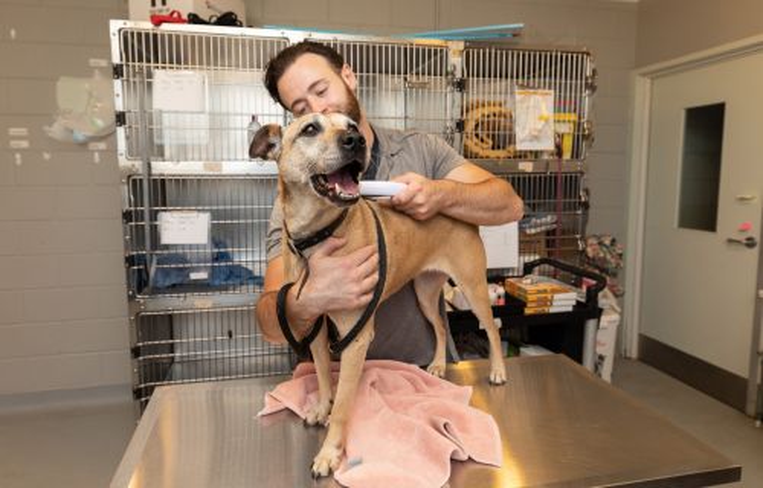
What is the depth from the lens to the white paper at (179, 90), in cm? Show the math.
Edges: (152, 90), (206, 90)
Real size across the line of sight ≈ 25.3 cm
Apparent size = 206 - 152 = 54 px
Focal length ≈ 540 px
Distance from the camera = focal length * real size / apparent size = 540 * 25.3 / 54 = 253.0 cm
